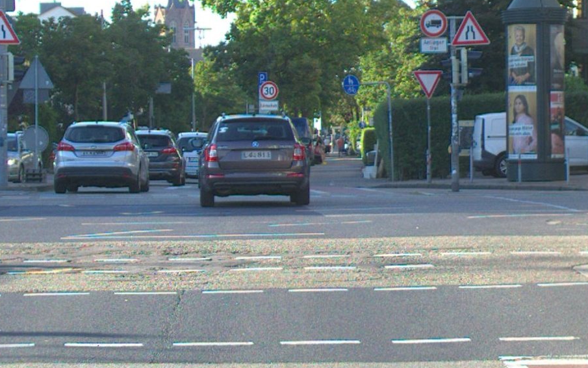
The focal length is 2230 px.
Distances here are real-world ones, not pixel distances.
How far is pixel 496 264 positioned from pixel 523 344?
21.4 ft

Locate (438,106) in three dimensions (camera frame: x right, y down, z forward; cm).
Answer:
(427, -225, 6562)

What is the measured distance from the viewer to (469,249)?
2276 cm

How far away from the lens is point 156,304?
56.7ft

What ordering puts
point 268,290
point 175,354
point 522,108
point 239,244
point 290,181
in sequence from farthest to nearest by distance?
point 522,108 → point 290,181 → point 239,244 → point 268,290 → point 175,354

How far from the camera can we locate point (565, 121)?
56.9 meters

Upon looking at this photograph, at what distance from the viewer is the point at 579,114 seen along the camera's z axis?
57193 millimetres

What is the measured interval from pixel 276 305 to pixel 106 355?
11.6 ft

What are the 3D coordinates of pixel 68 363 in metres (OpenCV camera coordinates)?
(-1.36, 1.07, 13.43)

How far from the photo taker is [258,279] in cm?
1929

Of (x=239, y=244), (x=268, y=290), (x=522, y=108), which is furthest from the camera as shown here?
(x=522, y=108)

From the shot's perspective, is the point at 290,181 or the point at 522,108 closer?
the point at 290,181

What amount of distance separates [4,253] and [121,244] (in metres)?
1.40

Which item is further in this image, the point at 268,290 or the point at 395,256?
the point at 395,256

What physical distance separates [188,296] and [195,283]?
1318mm

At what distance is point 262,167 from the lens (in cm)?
3395

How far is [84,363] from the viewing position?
13442 millimetres

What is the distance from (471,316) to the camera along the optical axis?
1620 centimetres

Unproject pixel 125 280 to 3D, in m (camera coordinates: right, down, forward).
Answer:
(-1.47, 0.83, 19.35)

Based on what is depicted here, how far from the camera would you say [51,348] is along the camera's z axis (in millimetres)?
14315

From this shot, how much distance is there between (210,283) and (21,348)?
5.02m

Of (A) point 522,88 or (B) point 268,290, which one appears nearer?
(B) point 268,290

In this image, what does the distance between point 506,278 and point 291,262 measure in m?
2.94
